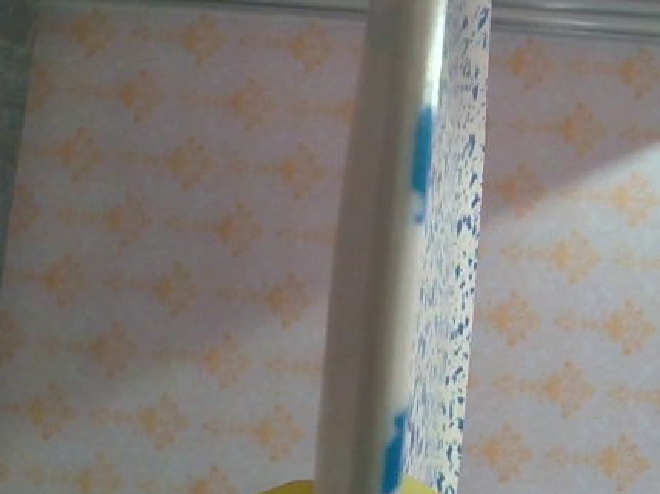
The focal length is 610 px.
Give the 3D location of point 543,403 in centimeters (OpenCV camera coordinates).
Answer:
(22.9, 16.8, 63.5)

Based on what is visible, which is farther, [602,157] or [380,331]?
[602,157]

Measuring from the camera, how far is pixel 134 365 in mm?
654

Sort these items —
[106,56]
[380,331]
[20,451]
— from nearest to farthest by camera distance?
[380,331] < [20,451] < [106,56]

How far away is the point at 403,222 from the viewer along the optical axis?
0.064 metres

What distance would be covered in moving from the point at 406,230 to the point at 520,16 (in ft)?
2.218

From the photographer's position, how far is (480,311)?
65.1cm

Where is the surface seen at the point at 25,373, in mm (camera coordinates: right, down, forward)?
(-333, 138, 654)

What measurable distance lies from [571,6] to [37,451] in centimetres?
75.0

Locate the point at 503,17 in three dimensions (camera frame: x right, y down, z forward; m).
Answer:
(0.188, -0.247, 0.664)

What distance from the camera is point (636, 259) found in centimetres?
65.1

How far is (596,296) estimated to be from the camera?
0.647 m

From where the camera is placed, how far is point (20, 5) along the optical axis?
0.606m

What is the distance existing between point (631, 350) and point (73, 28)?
715 millimetres

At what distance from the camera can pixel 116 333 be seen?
2.162ft

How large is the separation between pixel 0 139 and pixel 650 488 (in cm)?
74.6

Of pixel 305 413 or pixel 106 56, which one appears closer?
pixel 305 413

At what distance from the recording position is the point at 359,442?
0.203 ft

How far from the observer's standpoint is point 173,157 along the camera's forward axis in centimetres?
68.2

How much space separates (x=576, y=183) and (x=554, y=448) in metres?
0.288

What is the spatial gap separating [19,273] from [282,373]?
1.021 feet

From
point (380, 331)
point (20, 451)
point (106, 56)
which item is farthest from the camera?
point (106, 56)
